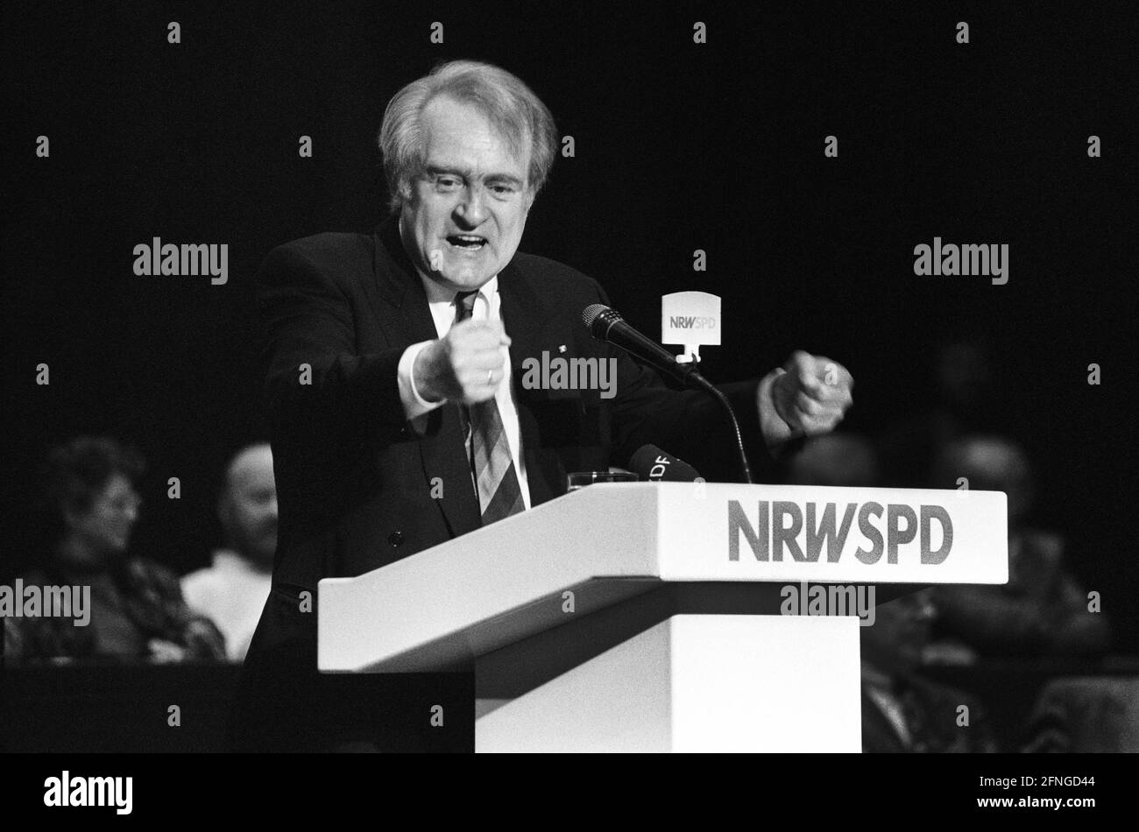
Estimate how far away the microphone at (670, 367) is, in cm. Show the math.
Edges: (583, 310), (751, 472)
True span across the view ≈ 39.1 cm
Span in the image = sqrt((751 - 583)^2 + (472 - 310)^2) = 233 px
Focal length ≈ 3090 px
Distance = focal length * true span / span in the image = 3090 * 39.1 / 233 = 518.5 cm
